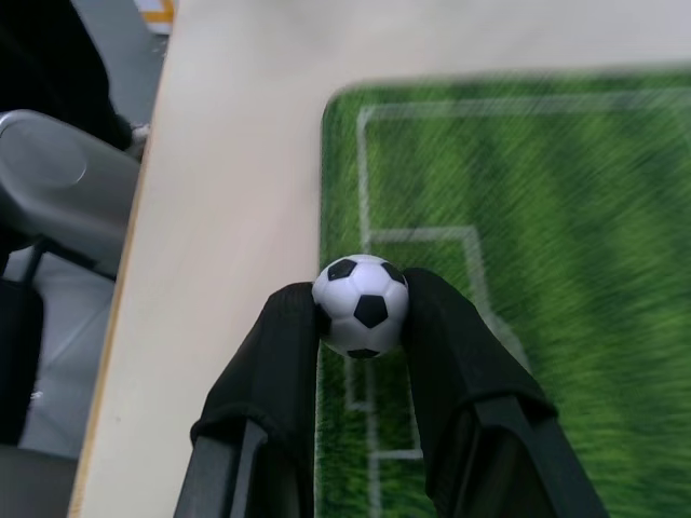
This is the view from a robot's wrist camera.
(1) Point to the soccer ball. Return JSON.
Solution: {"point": [361, 305]}
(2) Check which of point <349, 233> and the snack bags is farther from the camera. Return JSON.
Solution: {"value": null}
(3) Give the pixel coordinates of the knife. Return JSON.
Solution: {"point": null}
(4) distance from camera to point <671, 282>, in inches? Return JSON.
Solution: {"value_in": 4.5}
